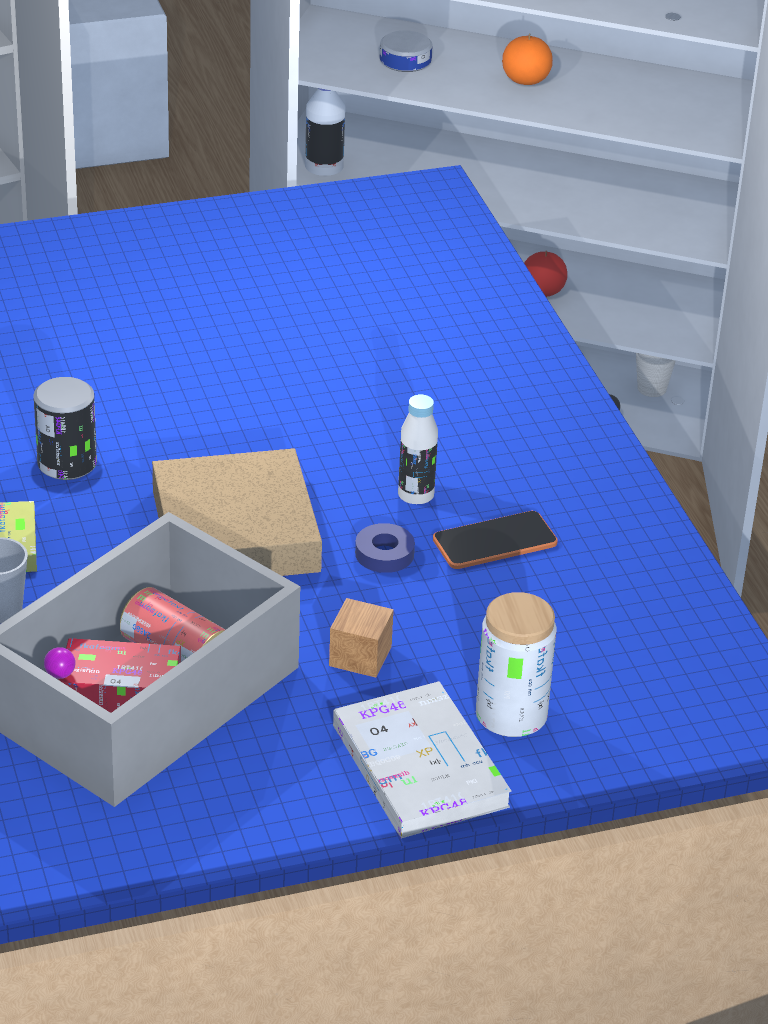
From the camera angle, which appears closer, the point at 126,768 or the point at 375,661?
the point at 126,768

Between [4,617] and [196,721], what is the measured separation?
30.4cm

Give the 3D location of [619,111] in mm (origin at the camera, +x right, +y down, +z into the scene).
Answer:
(375, -637, 4046)

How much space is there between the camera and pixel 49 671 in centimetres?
275.1

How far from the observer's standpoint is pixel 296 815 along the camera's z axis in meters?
2.713

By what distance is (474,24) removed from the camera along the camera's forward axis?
423.0cm

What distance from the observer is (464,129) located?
4354mm

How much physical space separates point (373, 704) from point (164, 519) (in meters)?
0.328

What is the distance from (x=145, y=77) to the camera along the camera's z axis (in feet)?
16.072

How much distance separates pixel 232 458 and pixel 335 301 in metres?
0.449

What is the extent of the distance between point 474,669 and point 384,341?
66.6 centimetres

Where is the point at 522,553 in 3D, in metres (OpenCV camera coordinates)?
(0.167, 0.050, 3.072)

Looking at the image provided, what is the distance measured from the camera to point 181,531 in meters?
2.902

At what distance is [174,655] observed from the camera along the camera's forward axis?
2805mm

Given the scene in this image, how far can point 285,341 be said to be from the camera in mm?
3414

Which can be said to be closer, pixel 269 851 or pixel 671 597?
pixel 269 851

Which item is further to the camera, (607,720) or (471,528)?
(471,528)
